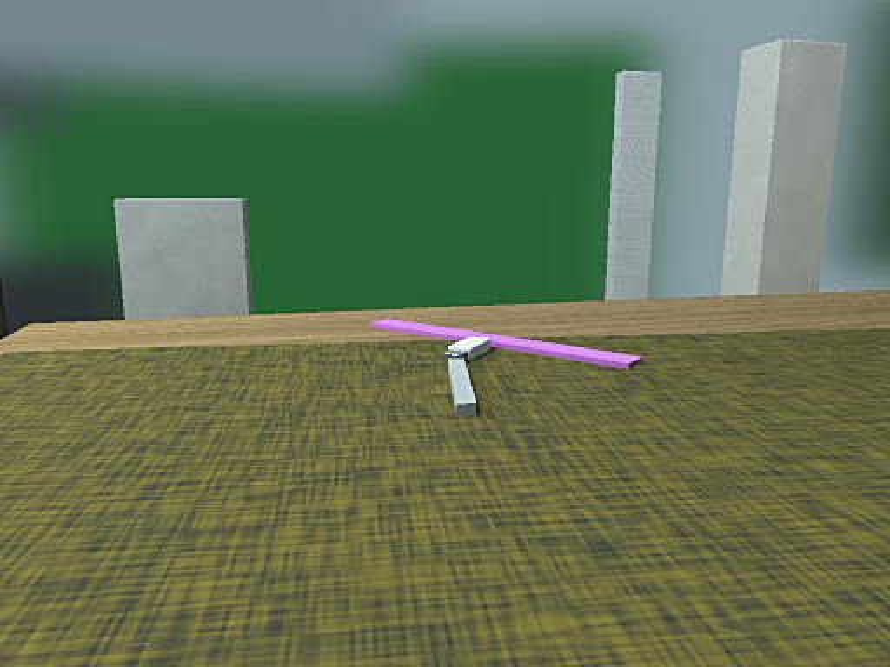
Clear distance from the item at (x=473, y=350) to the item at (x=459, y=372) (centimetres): 0.8
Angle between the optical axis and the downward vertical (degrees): 78
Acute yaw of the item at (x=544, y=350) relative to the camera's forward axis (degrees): 53
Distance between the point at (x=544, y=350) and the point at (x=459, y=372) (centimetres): 8.7
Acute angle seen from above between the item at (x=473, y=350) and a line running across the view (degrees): 65
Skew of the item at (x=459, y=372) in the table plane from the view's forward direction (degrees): 2
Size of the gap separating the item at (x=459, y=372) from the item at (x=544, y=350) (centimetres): 6.0
